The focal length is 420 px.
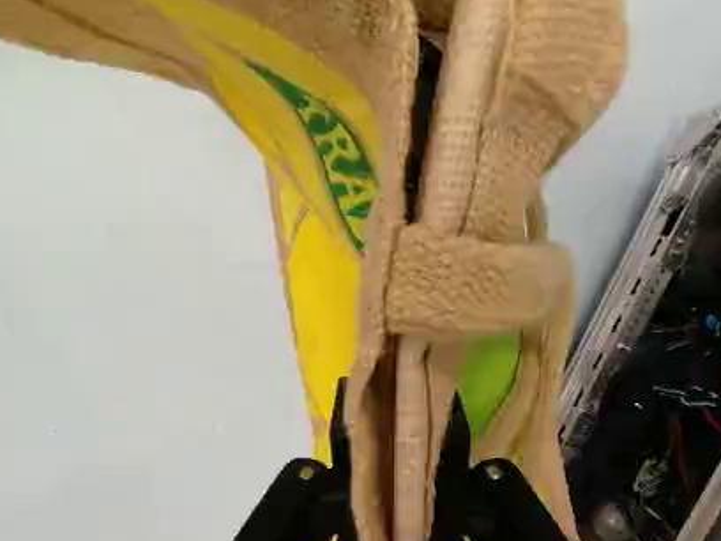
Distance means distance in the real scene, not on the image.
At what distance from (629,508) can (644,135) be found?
1.513 ft

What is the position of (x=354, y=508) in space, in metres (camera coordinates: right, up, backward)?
(-0.002, -0.064, -0.110)

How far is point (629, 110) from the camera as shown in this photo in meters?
0.535

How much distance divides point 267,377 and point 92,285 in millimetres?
263

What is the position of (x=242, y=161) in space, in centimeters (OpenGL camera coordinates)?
(-15.1, 14.0, -57.4)

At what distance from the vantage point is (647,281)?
46.5 centimetres

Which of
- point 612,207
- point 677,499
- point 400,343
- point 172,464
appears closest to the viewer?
point 400,343

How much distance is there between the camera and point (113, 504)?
61.9cm

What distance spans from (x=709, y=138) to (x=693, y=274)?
0.506 feet

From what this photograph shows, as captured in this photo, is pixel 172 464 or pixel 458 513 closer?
pixel 458 513

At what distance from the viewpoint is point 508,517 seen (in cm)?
10.5

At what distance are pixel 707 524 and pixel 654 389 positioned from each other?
223mm

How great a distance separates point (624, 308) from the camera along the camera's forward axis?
477 mm

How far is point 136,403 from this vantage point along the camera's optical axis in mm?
606

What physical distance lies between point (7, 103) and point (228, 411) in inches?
19.33

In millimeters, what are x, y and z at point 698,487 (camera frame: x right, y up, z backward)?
(358, -229, -400)

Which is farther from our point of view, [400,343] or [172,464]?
[172,464]

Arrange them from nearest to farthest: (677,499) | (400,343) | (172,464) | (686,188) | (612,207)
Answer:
1. (400,343)
2. (677,499)
3. (686,188)
4. (612,207)
5. (172,464)

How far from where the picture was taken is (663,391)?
0.434 meters

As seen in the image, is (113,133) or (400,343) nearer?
(400,343)

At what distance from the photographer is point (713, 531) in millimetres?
241

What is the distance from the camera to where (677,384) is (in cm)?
42.9

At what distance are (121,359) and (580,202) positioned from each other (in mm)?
660
